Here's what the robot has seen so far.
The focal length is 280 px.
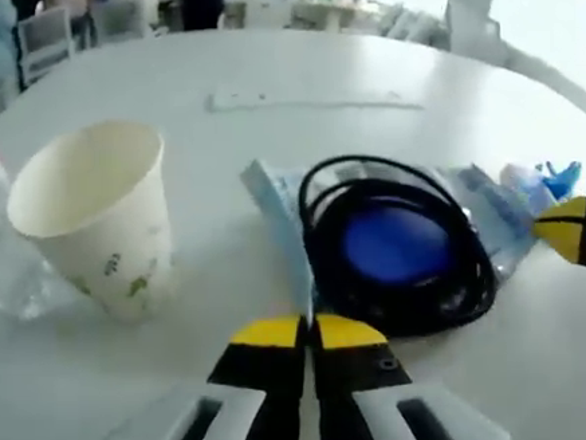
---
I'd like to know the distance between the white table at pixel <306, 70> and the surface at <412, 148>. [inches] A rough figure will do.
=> 10
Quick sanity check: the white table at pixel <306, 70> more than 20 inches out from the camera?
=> No
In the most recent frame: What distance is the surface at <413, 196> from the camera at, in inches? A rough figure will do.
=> 7
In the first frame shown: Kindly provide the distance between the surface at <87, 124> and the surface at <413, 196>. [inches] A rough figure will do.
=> 13
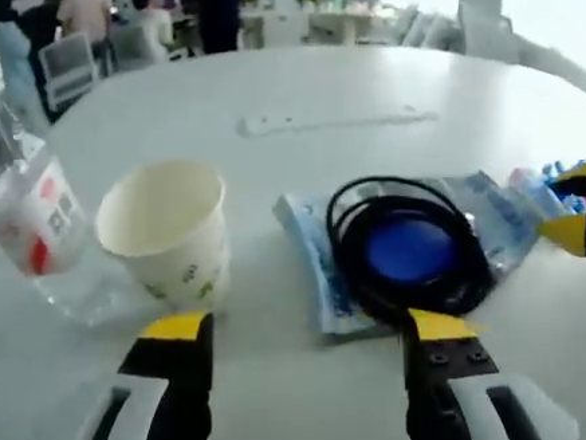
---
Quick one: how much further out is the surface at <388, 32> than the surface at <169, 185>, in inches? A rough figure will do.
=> 77
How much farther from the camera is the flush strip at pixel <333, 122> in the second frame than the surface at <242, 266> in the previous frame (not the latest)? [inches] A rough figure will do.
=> 8
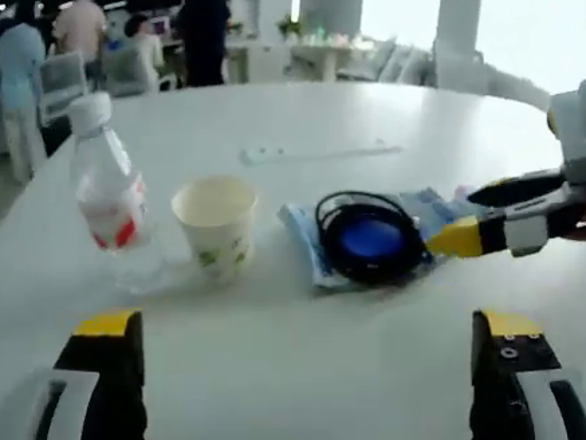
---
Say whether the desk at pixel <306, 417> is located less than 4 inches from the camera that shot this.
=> No
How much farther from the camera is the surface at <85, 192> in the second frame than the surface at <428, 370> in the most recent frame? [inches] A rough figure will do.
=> 3
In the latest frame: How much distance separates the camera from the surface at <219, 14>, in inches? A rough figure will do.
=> 75
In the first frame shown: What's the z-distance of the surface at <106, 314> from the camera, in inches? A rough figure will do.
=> 5
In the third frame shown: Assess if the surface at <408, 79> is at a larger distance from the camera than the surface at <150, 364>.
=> Yes
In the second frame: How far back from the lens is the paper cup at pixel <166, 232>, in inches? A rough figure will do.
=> 6
